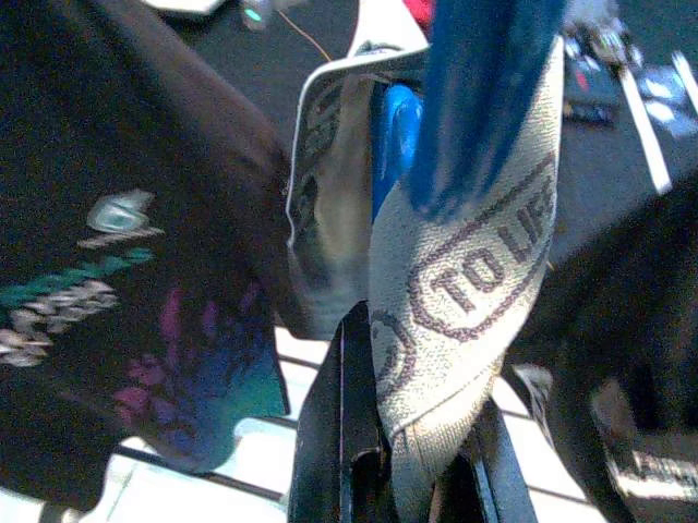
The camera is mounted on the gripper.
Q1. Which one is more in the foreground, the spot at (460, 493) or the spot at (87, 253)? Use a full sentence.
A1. Weighing the spot at (460, 493) against the spot at (87, 253) for camera distance, the nearer is the spot at (460, 493).

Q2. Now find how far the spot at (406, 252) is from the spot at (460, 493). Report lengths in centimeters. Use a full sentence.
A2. Going straight from the spot at (460, 493) to the spot at (406, 252) covers 3.5cm.

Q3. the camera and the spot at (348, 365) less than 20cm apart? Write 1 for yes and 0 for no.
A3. 1

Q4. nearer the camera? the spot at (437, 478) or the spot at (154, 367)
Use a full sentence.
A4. Of the two, the spot at (437, 478) and the spot at (154, 367), the one nearest the camera is the spot at (437, 478).

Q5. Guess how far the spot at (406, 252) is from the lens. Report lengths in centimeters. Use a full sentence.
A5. The range from the camera to the spot at (406, 252) is 6.1cm.

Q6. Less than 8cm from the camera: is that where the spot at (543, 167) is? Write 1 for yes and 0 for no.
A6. 1

